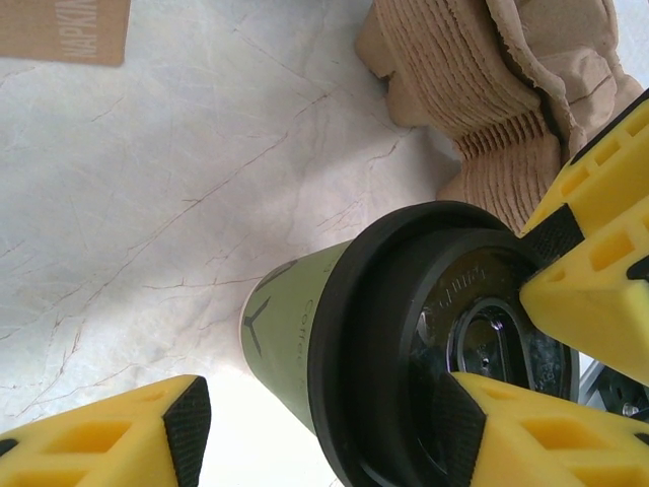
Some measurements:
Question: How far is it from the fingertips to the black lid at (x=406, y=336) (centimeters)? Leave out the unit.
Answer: 2.5

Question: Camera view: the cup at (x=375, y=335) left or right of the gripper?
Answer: right

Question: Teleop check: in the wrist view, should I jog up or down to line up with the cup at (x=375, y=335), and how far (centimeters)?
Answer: 1.5 up

